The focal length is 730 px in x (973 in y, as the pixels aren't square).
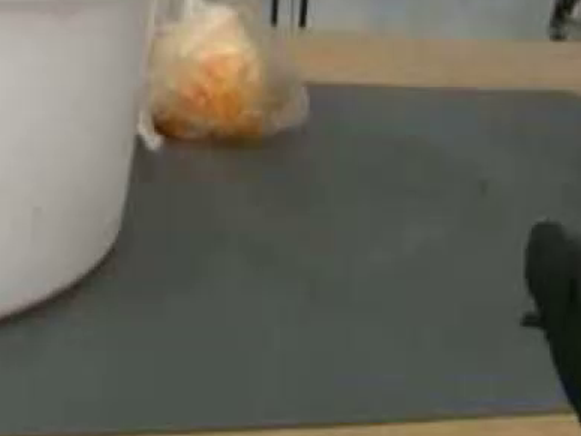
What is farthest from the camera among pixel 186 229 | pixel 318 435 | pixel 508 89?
pixel 508 89

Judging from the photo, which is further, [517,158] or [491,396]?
[517,158]

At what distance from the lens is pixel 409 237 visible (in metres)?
0.374

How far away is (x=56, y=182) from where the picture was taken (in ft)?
0.839

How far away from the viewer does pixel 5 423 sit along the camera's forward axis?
0.220 meters

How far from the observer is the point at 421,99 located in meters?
0.611

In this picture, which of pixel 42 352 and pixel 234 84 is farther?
pixel 234 84

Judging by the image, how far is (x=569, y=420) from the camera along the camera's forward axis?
270mm

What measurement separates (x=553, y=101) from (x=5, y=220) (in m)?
0.533

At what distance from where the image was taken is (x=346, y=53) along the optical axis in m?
0.765

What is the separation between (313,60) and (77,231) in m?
0.449

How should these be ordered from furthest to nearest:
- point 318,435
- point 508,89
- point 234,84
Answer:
point 508,89
point 234,84
point 318,435

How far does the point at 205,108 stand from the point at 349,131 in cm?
12.0

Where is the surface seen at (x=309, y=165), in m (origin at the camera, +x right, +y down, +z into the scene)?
(0.010, -0.024, 0.447)

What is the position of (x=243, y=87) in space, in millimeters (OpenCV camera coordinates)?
(-30, -59, 444)

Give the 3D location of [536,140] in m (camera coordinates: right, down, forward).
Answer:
(0.174, -0.042, 0.553)

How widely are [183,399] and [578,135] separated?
422 mm

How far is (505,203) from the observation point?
431 millimetres

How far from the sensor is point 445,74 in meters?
0.719

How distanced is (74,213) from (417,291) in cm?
15.1

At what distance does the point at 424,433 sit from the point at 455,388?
2.7 centimetres

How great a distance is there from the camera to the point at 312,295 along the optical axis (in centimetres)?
31.4
